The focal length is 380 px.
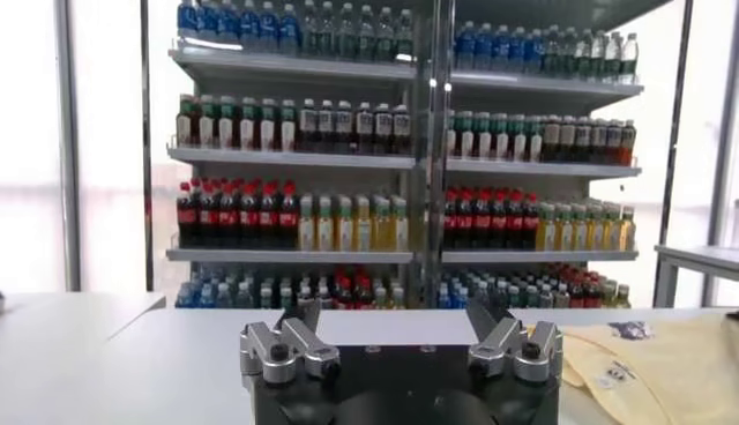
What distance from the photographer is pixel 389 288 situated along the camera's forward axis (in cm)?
157.1

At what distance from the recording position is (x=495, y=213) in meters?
1.53

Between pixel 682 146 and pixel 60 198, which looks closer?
pixel 60 198

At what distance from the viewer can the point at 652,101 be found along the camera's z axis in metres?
2.19

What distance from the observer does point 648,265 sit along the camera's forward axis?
2318 millimetres

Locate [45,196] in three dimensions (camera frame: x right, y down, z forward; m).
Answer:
(-1.583, -0.107, 1.842)

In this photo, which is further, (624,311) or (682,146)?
(682,146)

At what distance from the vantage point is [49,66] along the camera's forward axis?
1.79 meters

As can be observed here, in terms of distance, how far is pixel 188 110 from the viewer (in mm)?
1346

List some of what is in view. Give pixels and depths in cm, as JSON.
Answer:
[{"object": "T-shirt", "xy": [647, 351], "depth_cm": 50.8}]

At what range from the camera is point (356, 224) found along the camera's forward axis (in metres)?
1.45

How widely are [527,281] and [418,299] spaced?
1.868 ft

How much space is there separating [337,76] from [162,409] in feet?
4.39

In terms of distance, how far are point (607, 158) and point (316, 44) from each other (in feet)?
4.23

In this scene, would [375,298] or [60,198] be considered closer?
[375,298]

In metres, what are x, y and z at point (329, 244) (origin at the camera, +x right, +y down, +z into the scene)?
(-0.151, 0.096, 1.439)

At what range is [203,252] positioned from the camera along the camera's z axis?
1.34m

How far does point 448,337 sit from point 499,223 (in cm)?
108.2
